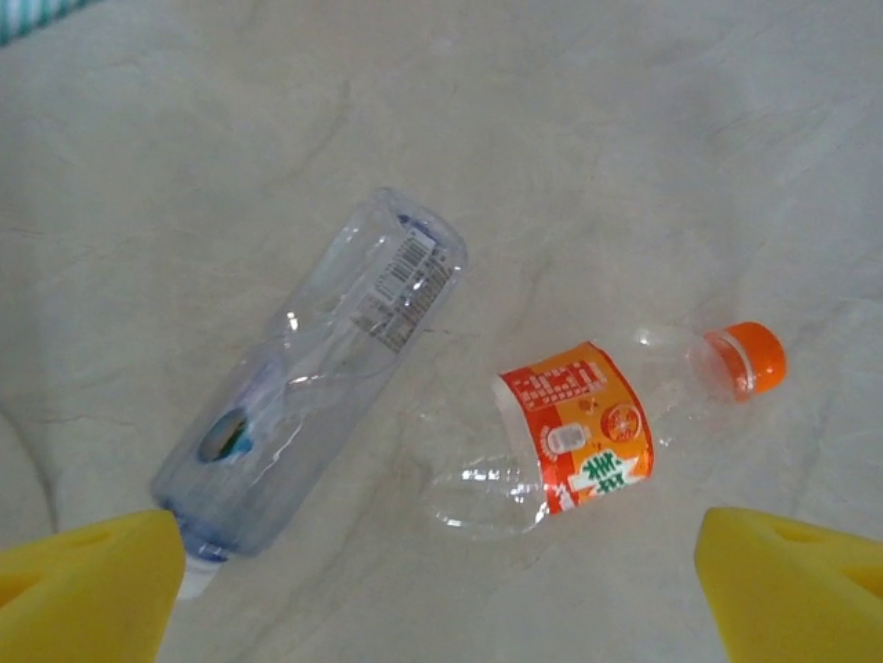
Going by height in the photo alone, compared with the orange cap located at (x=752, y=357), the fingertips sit lower.
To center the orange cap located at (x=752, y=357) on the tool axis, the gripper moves 126 mm to the right and 30 mm down.
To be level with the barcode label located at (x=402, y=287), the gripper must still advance 127 mm.
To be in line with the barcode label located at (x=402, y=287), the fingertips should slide 13 mm to the left.
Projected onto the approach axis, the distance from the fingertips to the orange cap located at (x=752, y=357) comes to 119 mm.
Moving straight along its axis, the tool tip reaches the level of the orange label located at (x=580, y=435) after 87 mm.
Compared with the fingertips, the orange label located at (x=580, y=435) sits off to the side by 51 mm to the right.
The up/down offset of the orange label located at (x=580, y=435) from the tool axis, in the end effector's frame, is 43 mm down.
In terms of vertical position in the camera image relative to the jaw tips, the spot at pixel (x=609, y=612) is further down.
